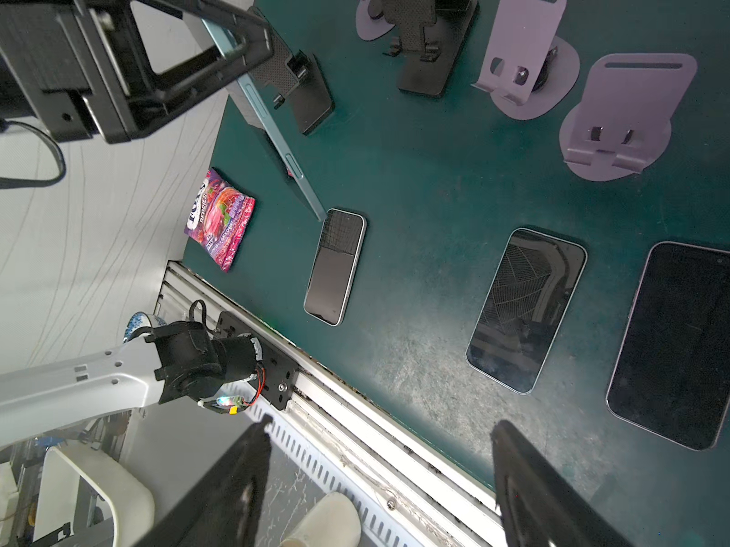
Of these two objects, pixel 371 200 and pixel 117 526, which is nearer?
pixel 371 200

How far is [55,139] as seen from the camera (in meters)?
0.136

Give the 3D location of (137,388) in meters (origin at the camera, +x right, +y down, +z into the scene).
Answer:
(-0.246, 0.117, 0.352)

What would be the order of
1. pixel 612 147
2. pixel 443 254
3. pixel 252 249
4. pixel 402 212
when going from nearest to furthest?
1. pixel 612 147
2. pixel 443 254
3. pixel 402 212
4. pixel 252 249

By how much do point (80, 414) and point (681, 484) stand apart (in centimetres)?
54.1

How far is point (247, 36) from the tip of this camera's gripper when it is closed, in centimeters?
18.0

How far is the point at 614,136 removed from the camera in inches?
9.17

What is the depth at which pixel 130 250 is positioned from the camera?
2.048ft

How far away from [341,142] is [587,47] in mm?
306

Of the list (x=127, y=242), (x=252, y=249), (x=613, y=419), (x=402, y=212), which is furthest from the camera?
(x=127, y=242)

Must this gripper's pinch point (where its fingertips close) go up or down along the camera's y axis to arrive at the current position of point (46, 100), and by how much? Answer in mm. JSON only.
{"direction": "up", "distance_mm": 113}

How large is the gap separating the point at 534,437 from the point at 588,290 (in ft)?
0.469

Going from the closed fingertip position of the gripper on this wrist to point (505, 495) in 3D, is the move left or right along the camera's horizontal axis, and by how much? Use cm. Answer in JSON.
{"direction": "right", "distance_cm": 3.4}

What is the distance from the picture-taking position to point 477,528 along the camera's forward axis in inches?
12.50

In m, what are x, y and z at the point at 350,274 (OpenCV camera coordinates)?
(-0.017, 0.000, 0.419)

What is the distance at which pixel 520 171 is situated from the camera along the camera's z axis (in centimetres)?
31.8

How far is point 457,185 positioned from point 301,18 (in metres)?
0.422

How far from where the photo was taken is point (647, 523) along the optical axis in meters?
0.246

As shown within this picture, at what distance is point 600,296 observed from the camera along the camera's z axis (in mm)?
274

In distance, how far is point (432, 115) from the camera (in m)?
0.378

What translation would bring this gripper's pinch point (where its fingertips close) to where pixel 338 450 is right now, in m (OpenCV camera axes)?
(-0.037, 0.169, 0.317)

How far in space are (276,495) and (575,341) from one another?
1.457 feet

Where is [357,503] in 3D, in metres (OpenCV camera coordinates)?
(-0.008, 0.268, 0.392)

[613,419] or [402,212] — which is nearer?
[613,419]

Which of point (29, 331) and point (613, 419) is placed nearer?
point (613, 419)

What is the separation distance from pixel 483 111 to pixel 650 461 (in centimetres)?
35.1

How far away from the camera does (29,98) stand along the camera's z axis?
4.98 inches
